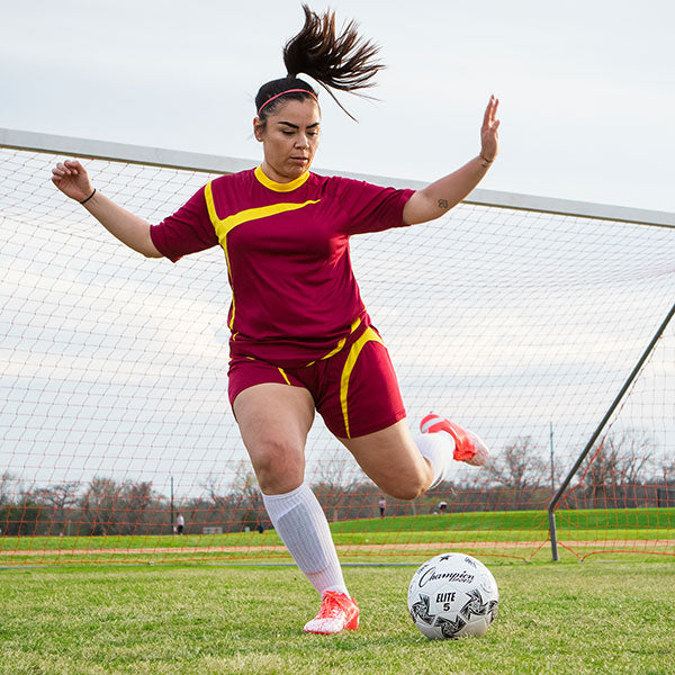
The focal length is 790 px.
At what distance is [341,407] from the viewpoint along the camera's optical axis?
11.4ft

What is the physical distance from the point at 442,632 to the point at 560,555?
9.17 meters

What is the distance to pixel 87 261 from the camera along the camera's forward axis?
7316 millimetres

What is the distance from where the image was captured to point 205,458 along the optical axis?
1009cm

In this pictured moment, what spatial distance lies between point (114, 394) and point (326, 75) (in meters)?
5.99

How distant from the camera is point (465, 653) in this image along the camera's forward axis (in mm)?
2686

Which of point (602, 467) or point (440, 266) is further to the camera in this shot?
point (602, 467)

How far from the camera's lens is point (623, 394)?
26.7ft

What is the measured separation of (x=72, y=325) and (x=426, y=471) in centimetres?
520

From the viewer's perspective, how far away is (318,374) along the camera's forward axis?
341cm

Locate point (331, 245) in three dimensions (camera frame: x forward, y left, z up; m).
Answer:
(3.37, 0.03, 0.39)

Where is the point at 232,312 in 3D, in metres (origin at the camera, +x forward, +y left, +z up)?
(3.50, 0.47, 0.11)

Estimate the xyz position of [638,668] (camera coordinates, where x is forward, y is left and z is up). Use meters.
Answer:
(2.39, -0.91, -1.00)

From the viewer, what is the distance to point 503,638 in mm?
3051

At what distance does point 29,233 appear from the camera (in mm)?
6871

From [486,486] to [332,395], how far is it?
9724 millimetres

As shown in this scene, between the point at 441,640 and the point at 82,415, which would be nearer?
the point at 441,640

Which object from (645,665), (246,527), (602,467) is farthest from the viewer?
(246,527)

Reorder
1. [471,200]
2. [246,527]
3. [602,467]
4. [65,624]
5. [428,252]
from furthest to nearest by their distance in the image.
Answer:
[246,527]
[602,467]
[428,252]
[471,200]
[65,624]

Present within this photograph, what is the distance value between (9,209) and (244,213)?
3.93 metres

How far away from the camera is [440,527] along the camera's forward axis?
78.4ft

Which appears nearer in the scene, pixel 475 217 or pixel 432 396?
pixel 475 217

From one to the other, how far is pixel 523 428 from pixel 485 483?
2.21m
